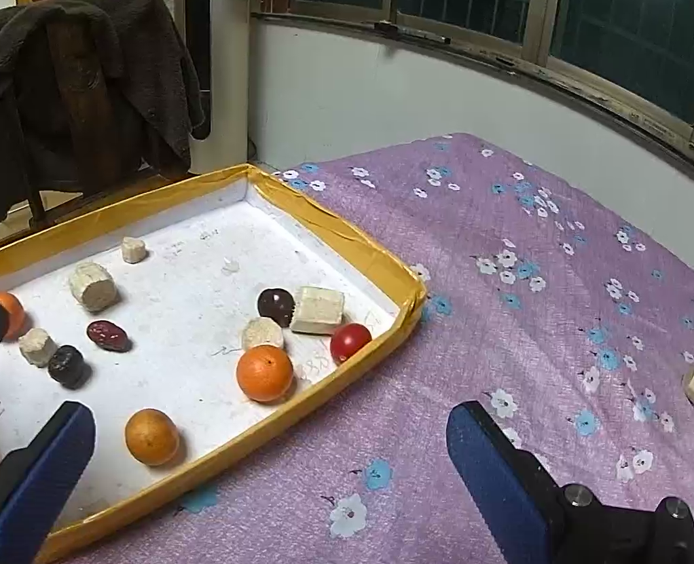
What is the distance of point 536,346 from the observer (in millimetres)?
332

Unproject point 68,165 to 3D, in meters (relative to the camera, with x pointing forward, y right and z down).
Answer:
(0.809, -0.655, -0.289)

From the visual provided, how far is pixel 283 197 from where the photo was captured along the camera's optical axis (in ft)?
1.254

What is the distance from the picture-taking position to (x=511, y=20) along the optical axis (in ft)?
4.108

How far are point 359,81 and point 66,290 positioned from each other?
5.193ft

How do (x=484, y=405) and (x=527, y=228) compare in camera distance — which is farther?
(x=527, y=228)

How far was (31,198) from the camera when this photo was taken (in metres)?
0.746

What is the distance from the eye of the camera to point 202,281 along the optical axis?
31.8 cm

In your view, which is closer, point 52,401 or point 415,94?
point 52,401

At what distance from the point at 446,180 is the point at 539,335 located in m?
0.297

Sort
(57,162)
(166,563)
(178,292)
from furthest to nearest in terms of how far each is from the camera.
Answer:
(57,162)
(178,292)
(166,563)

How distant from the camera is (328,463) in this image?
0.754ft

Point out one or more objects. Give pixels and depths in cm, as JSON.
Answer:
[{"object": "dark coat", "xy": [70, 62], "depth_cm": 68.7}, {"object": "red tomato", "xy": [351, 341], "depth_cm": 27.3}, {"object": "tall fan tower", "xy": [214, 3], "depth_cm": 143.1}]

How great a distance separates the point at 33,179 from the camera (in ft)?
2.424

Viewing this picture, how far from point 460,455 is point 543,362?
0.253 meters

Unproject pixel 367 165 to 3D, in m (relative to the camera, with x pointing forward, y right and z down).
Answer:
(0.546, 0.031, -0.155)

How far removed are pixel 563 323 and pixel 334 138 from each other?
163.0cm

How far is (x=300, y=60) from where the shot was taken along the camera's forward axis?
1737 mm
